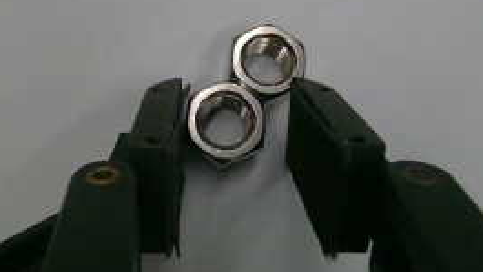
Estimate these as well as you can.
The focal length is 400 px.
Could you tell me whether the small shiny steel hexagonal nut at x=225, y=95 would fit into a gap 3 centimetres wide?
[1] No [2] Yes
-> [2] Yes
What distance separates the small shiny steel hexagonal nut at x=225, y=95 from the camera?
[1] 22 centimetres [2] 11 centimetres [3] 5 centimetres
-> [2] 11 centimetres
